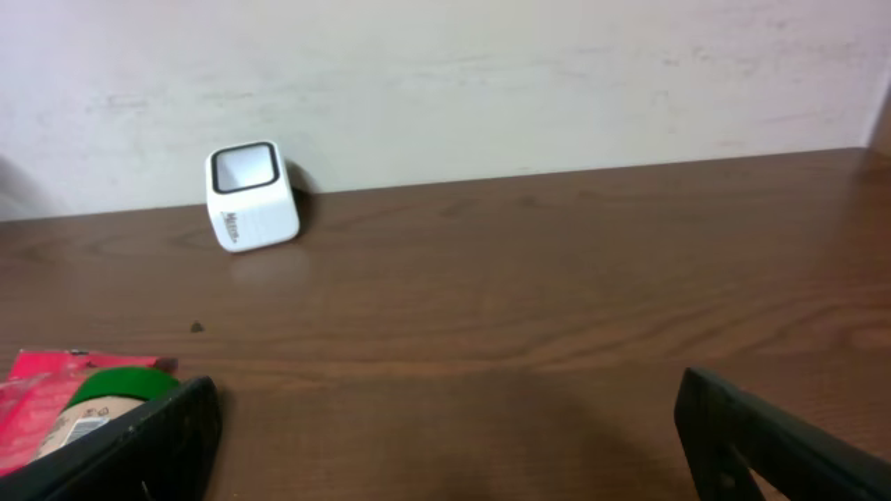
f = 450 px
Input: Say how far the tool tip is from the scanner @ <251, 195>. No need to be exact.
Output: around 44 cm
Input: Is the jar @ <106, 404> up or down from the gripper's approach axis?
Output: down
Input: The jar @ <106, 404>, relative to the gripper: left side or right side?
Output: left
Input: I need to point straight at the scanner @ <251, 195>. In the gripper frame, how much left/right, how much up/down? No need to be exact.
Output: 20 cm left and 7 cm down
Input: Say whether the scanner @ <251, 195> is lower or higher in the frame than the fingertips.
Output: higher
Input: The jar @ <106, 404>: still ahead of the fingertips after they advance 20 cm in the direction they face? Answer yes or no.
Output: no
